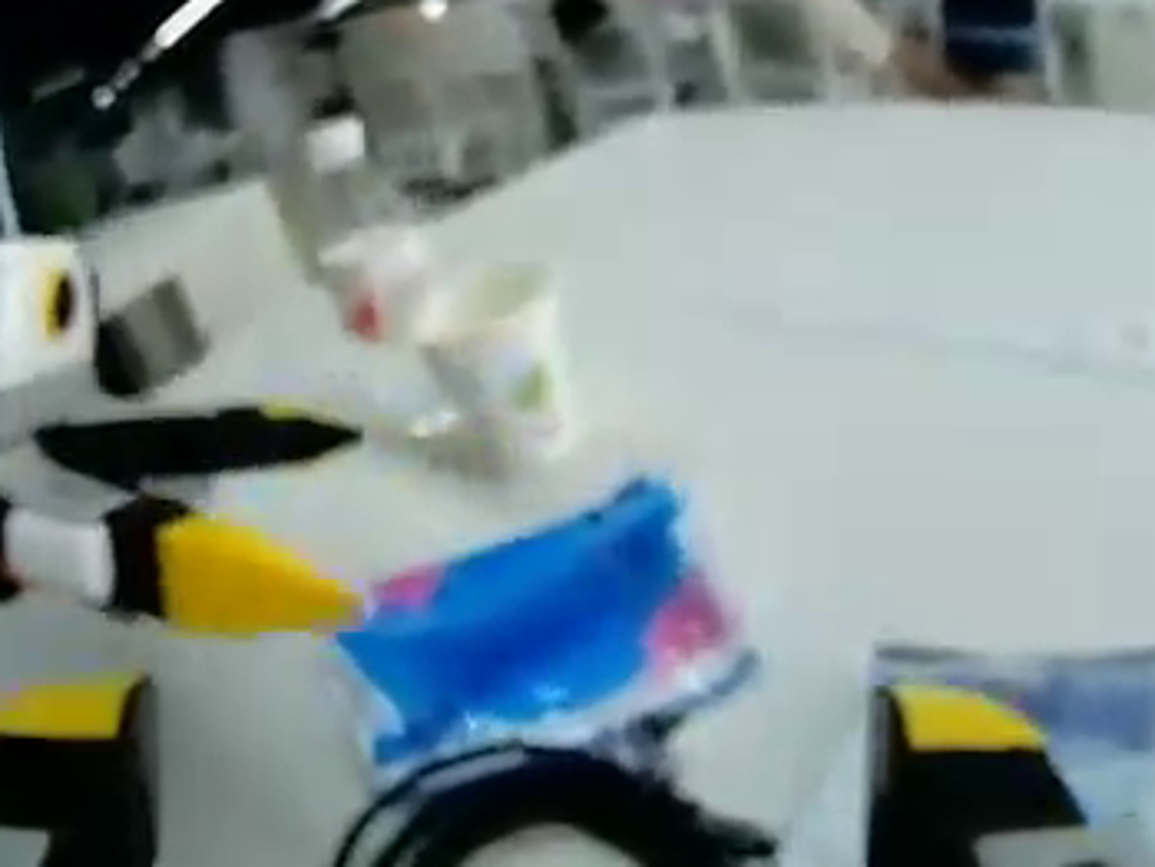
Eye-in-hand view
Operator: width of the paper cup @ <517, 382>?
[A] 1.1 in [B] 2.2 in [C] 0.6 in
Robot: B
